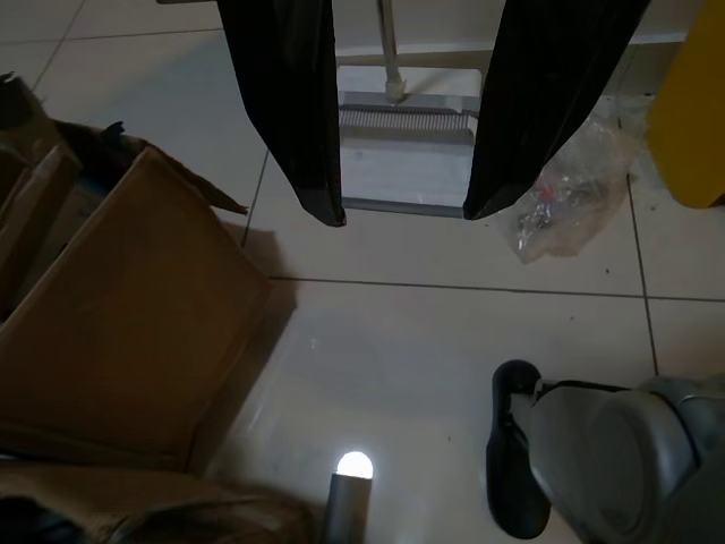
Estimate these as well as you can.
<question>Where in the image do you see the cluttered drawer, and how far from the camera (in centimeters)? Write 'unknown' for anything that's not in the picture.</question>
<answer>unknown</answer>
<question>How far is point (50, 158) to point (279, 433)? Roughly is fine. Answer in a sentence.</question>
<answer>From point (50, 158) to point (279, 433) it is 39 centimeters.</answer>
